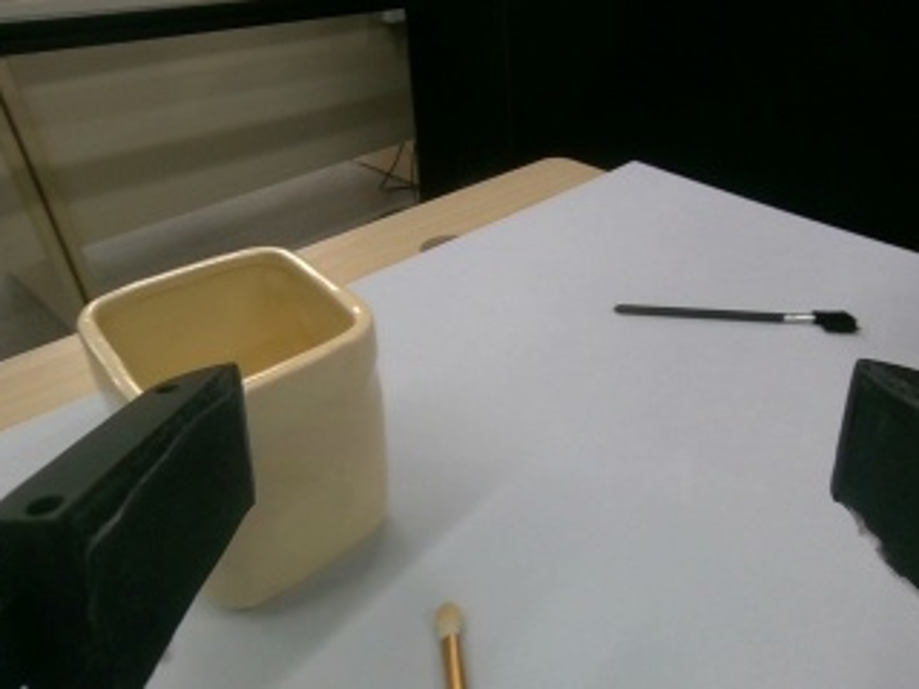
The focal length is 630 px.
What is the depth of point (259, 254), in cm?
24.9
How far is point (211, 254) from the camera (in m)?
1.65
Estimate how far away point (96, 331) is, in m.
0.20
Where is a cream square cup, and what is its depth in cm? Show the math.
Position in the image: (245, 308)
Endpoints: (191, 264), (339, 556)
Apparent size = √((339 − 191)² + (556 − 264)²) = 327 px
True size ≈ 12.9 cm
Distance = focal length × true size / apparent size = 630 × 12.9 / 327 = 24.9 cm
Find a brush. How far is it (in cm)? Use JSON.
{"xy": [837, 322], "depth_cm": 41.3}
